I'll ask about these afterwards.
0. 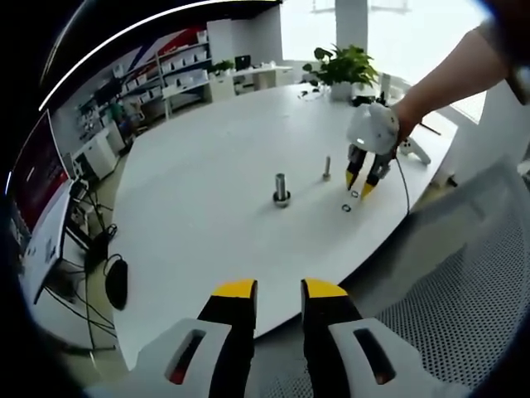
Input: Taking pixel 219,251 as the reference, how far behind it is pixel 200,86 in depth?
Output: 351.6 cm
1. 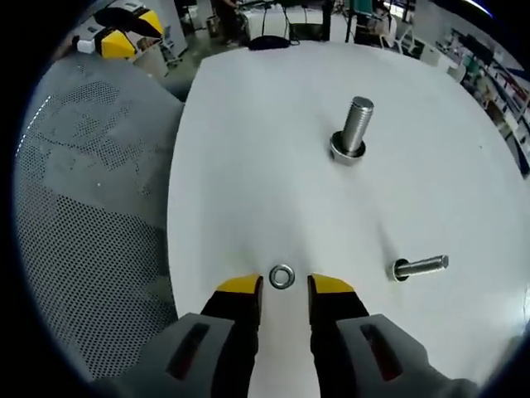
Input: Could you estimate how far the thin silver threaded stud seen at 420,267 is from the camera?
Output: 7.8 cm
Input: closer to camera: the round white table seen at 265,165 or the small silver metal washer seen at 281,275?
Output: the small silver metal washer
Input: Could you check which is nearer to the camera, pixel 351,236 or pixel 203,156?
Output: pixel 351,236
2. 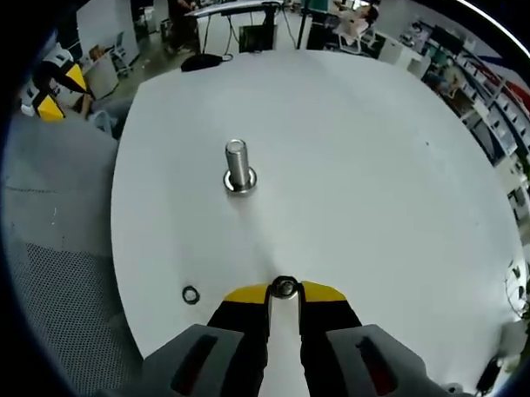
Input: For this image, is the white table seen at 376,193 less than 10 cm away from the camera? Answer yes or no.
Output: no
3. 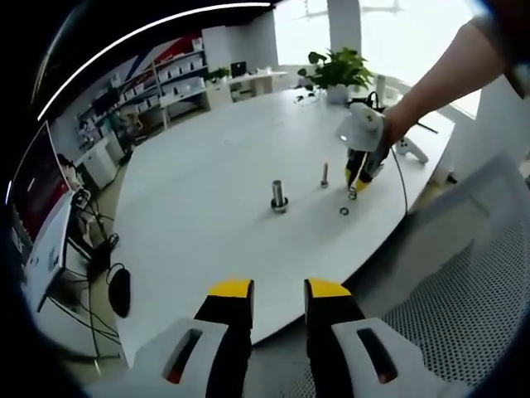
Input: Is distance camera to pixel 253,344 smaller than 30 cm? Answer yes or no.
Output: yes
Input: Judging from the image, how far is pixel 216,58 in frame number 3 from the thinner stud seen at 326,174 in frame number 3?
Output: 541.5 cm
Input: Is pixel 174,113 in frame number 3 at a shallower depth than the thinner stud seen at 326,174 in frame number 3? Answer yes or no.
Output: no
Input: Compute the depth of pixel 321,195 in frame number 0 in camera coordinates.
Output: 36.2 cm
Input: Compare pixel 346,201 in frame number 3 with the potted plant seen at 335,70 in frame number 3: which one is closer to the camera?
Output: pixel 346,201 in frame number 3
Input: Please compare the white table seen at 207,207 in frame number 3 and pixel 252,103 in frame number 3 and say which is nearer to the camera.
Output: the white table seen at 207,207 in frame number 3
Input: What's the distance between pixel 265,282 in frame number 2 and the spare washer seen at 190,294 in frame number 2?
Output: 7.6 cm
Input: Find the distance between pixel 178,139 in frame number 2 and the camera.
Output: 24.6 cm
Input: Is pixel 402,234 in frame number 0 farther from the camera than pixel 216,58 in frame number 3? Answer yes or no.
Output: no
